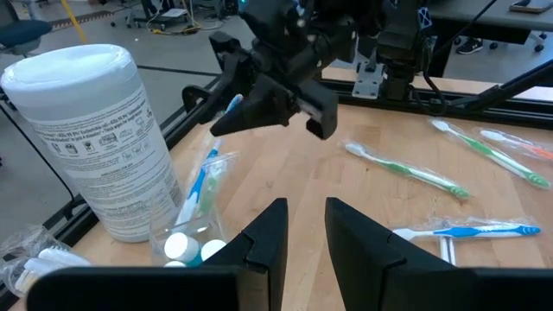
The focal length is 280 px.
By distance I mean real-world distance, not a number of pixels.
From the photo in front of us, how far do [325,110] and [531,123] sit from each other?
1.532ft

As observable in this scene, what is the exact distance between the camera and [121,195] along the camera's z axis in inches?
11.64

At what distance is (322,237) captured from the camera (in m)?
0.343

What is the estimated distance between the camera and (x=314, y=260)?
0.320 m

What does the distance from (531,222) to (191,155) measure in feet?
1.609

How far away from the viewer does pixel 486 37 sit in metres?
0.826

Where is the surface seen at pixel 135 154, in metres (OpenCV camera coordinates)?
(-0.146, -0.004, 0.283)

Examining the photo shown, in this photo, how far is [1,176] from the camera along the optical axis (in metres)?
1.778

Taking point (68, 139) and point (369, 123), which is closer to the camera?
point (68, 139)

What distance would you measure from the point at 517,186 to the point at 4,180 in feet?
8.103

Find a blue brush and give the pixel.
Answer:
(200, 183)

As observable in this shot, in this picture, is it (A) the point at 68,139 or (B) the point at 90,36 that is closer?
(A) the point at 68,139

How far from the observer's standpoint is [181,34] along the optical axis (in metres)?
3.877

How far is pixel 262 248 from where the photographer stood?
67 mm

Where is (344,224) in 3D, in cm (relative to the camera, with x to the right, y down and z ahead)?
(1.9, 1.9, 8.2)

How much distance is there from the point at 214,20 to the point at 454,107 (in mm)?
4417

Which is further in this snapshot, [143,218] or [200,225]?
[200,225]

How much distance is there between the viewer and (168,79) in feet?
9.071
